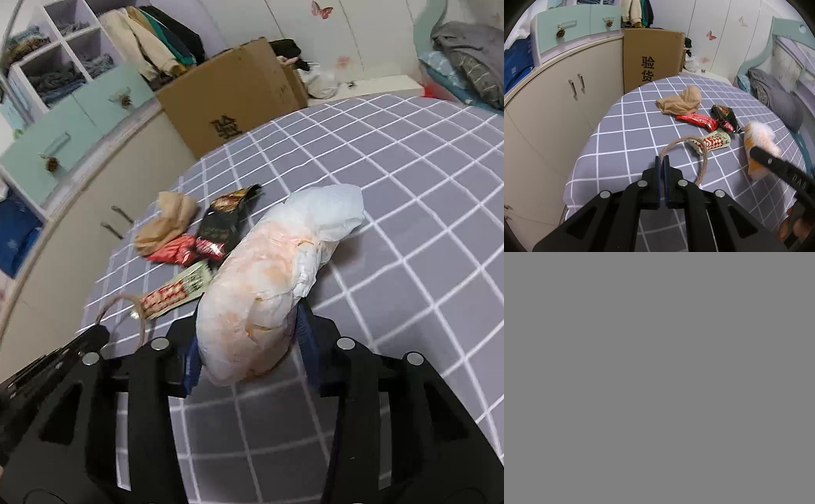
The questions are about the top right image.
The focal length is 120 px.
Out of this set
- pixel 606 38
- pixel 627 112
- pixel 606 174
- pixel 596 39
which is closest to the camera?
pixel 606 174

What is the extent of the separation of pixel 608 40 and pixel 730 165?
88.9cm

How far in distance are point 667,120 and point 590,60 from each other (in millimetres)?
643

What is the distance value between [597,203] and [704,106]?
237 mm

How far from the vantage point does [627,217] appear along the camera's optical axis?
0.158 ft

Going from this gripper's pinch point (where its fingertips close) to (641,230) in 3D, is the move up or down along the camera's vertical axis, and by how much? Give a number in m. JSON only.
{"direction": "down", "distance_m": 0.065}

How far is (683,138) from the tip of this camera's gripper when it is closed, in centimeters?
3.8

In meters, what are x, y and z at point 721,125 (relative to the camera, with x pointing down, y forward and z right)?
(-0.006, 0.177, 0.099)

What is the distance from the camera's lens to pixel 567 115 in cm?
48.1

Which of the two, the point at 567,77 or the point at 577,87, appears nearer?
the point at 567,77

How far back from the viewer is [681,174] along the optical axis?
9.3cm

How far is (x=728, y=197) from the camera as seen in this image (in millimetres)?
59

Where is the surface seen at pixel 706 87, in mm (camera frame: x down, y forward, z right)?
(-112, 291, 122)

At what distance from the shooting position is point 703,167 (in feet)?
0.44

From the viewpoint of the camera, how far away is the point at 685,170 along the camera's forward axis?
5.39 inches

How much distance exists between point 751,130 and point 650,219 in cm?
19.4

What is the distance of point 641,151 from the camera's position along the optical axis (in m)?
0.15

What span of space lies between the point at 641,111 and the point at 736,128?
0.17 metres

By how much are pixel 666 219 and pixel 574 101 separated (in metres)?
0.67

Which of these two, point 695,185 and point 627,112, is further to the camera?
point 627,112

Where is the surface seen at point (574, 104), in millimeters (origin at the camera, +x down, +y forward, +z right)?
(-137, 509, -464)

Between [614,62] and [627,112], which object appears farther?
[614,62]

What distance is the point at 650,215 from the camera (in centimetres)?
9.8

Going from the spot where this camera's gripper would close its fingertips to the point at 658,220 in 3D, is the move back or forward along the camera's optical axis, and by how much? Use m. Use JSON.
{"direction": "back", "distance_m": 0.035}

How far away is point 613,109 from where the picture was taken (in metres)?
0.19

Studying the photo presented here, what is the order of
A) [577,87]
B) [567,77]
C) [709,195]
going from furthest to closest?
[577,87], [567,77], [709,195]

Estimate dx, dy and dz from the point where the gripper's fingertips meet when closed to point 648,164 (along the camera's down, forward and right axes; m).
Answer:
(0.007, 0.007, -0.014)
